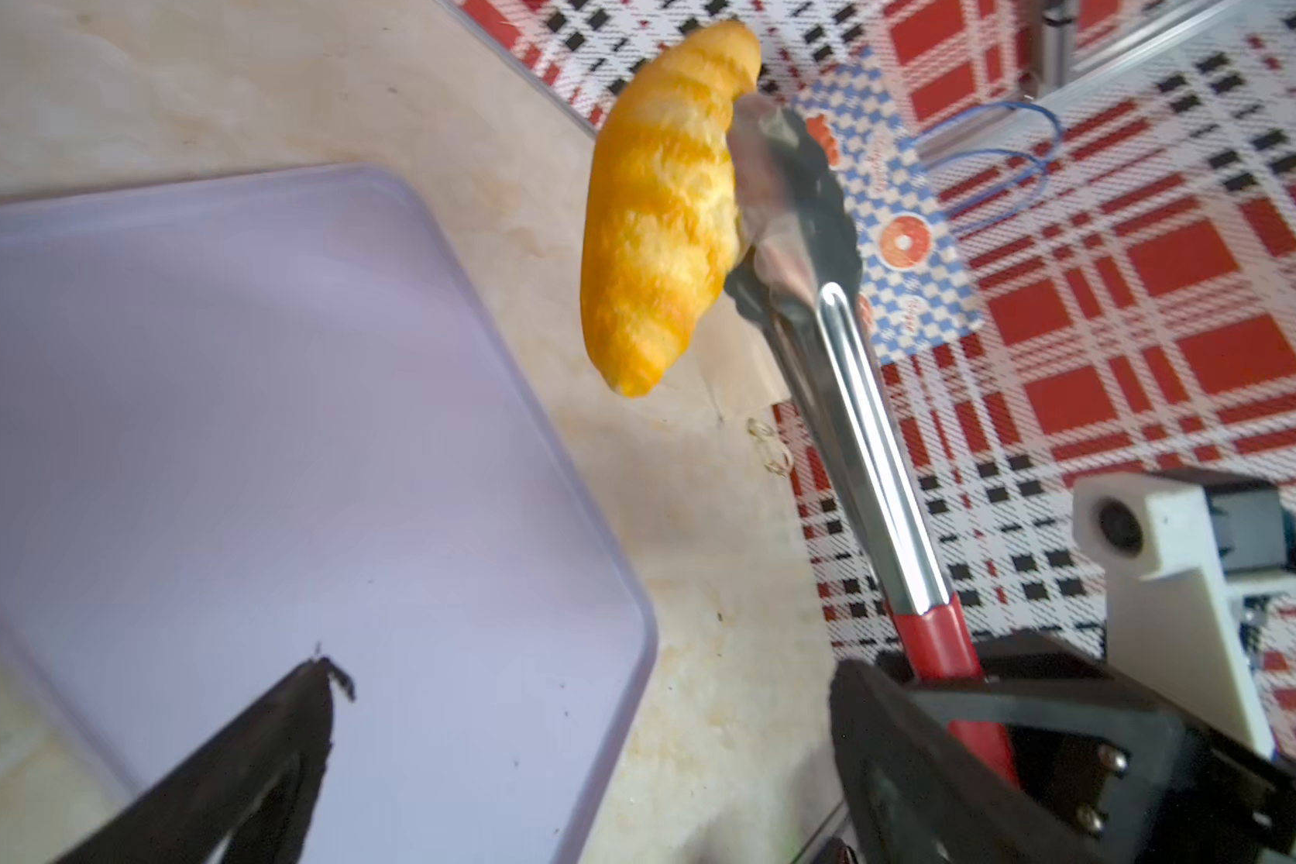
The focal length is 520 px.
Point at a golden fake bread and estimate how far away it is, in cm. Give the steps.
Pixel: (661, 252)
Edge pixels: (644, 392), (684, 41)
Span in the image = √((684 - 644)² + (392 - 41)²) = 353 px
Actual span ≈ 12.0 cm
Depth = focal length × actual span / span in the image = 520 × 12.0 / 353 = 17.7 cm
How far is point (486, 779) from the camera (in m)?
0.272
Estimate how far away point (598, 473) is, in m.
0.429
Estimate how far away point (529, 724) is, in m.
0.302
